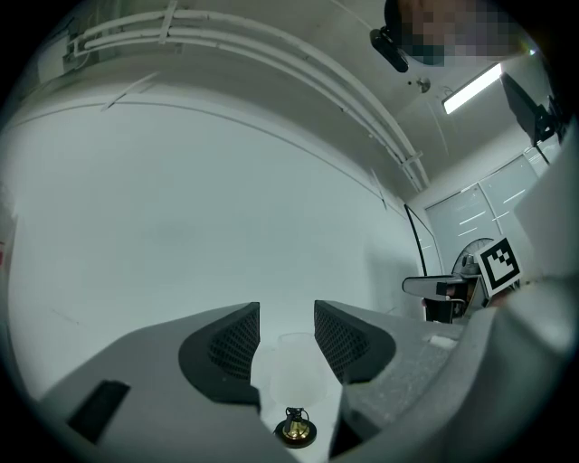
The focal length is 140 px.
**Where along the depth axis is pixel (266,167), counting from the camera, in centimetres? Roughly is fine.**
66 centimetres

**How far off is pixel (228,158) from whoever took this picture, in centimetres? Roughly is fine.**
57 centimetres

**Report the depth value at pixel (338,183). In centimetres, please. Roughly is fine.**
98 centimetres

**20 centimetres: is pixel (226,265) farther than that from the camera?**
yes

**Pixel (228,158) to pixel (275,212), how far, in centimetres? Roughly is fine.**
34 centimetres

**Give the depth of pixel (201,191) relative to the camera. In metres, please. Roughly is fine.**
0.45 metres

